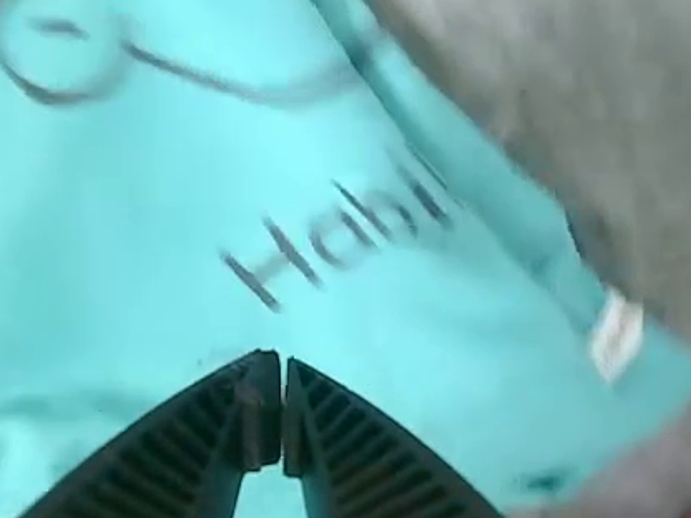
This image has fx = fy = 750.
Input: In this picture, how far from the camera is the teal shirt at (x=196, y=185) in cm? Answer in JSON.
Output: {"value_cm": 17.8}
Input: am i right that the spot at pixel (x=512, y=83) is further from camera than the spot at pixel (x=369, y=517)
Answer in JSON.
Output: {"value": true}
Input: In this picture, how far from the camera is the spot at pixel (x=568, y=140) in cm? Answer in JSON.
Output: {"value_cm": 18.8}
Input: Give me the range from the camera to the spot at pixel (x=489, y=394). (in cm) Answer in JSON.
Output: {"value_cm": 19.5}
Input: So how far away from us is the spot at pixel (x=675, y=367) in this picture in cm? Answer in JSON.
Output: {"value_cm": 20.5}
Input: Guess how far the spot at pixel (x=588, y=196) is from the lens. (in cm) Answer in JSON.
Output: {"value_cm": 19.5}
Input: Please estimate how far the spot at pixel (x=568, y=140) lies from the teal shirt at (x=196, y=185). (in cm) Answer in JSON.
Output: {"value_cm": 9.2}
